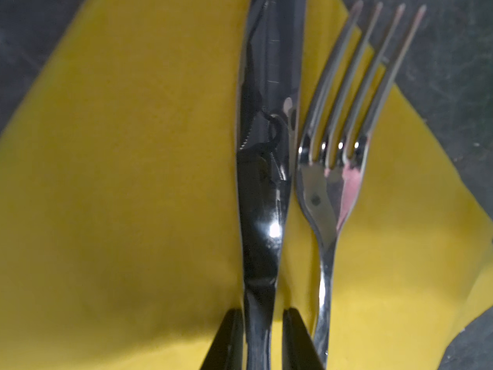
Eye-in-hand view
Measured along the approach axis, the fingertips are short of the fork located at (x=331, y=192) by 1 cm.
Right now, the knife located at (x=267, y=152) is 6 cm from the gripper tips.
I need to move sideways to line up with the fork located at (x=331, y=192), and the move is 2 cm right.
In the wrist camera frame, the gripper points at the fork located at (x=331, y=192) by going up.
